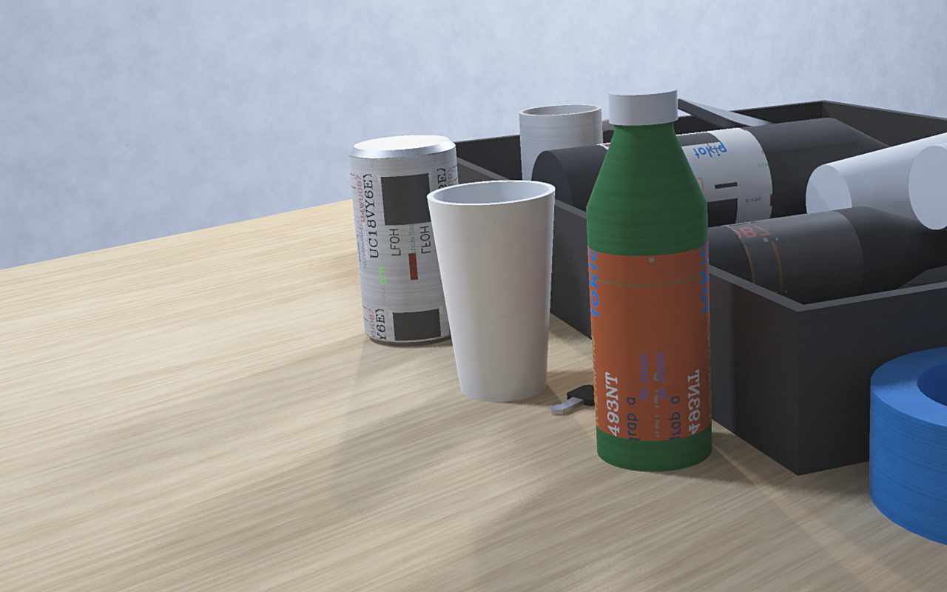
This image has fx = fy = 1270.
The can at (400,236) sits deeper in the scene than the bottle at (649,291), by 211 mm.
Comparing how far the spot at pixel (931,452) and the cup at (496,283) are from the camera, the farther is the cup at (496,283).
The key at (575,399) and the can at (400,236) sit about 166 mm from each other.
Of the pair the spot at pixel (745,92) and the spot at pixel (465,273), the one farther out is the spot at pixel (745,92).
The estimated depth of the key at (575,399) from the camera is 661 mm.
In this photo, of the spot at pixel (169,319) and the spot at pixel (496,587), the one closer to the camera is the spot at pixel (496,587).
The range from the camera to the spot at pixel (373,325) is 786 mm.
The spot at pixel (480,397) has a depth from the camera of 678 mm.
